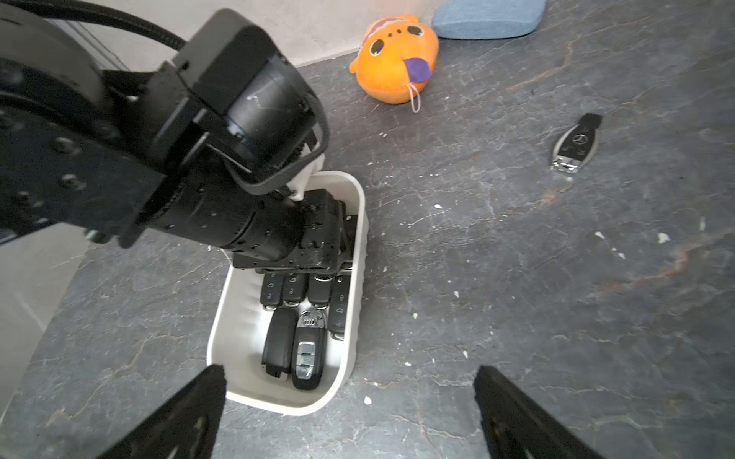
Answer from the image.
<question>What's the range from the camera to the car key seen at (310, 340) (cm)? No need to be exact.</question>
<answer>Close to 30 cm.</answer>
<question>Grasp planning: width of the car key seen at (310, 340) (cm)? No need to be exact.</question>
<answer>Maybe 4 cm.</answer>
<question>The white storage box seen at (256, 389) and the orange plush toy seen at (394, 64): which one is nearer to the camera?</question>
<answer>The white storage box is in front.</answer>
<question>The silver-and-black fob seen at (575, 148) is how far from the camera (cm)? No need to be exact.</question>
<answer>Roughly 29 cm.</answer>
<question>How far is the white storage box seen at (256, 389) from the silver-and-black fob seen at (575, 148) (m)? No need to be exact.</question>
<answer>My estimate is 0.43 m.</answer>
